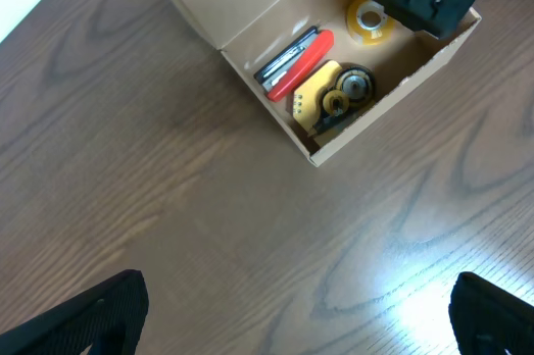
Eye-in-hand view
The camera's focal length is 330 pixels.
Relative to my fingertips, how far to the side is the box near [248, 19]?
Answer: 4.4 centimeters to the left
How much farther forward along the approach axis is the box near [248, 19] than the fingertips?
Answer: 26.9 centimeters
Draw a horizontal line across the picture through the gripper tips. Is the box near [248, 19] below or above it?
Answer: above
